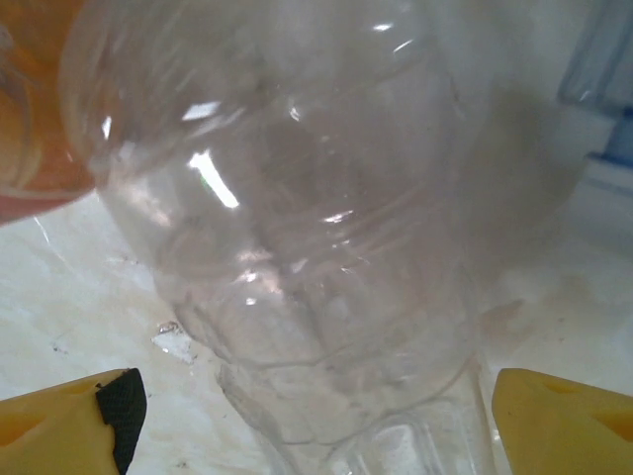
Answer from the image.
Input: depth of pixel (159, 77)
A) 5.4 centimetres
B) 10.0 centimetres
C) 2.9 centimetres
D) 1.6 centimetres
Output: B
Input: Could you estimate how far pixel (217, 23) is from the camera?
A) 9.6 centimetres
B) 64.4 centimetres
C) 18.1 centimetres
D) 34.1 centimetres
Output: A
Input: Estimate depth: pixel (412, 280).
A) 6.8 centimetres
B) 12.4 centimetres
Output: B
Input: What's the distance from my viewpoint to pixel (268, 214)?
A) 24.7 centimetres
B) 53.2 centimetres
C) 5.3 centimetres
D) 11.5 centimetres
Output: D
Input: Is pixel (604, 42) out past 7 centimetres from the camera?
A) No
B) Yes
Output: B
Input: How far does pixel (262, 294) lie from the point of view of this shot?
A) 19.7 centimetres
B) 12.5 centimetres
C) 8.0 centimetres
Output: B
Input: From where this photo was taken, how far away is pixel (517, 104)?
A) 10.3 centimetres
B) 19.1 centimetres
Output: A
